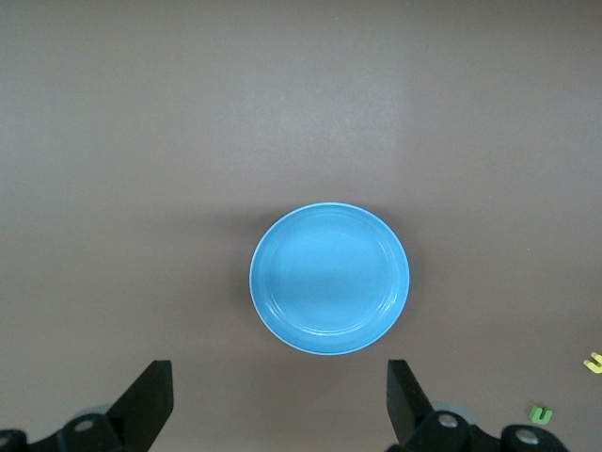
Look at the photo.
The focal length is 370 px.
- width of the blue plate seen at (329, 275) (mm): 197
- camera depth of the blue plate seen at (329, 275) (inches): 18.5
